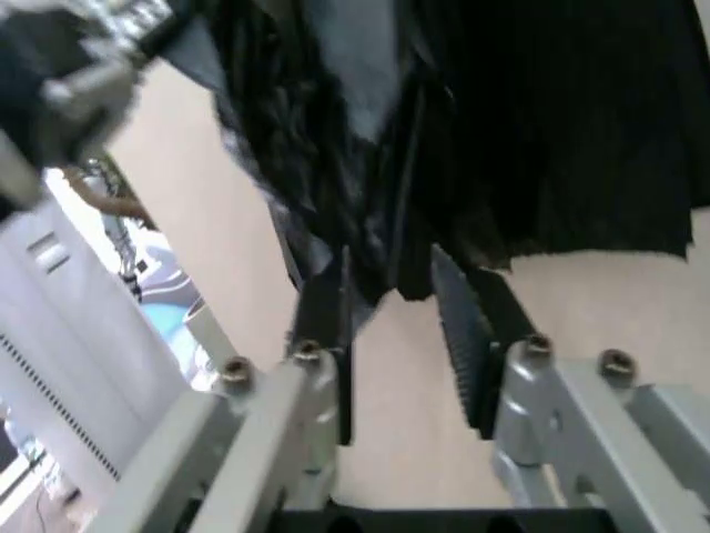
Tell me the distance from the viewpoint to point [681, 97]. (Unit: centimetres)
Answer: roughly 22.9 centimetres
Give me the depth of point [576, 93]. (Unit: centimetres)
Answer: roughly 26.3 centimetres
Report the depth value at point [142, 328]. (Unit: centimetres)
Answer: roughly 116.1 centimetres
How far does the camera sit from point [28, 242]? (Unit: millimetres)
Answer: roughly 984 millimetres
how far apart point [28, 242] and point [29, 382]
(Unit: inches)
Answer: roughly 11.2 inches
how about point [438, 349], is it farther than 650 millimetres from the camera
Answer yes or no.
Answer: no
